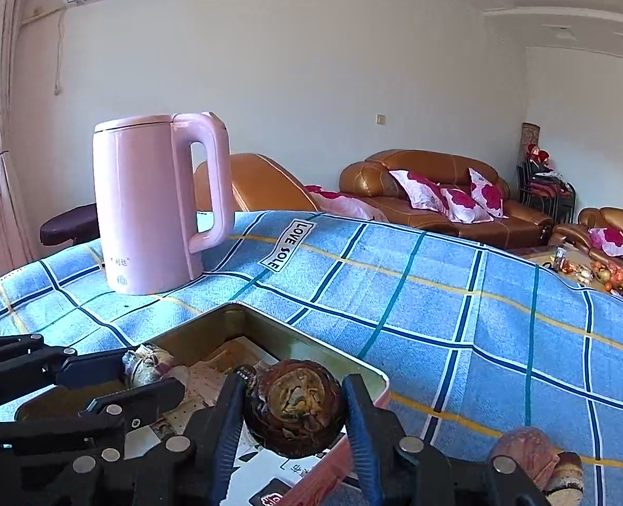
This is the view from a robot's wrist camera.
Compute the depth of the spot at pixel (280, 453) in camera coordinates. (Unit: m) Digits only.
0.091
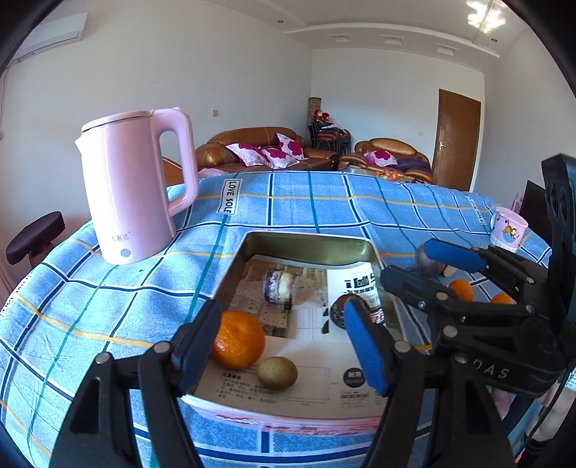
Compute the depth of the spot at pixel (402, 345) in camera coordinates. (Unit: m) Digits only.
0.075
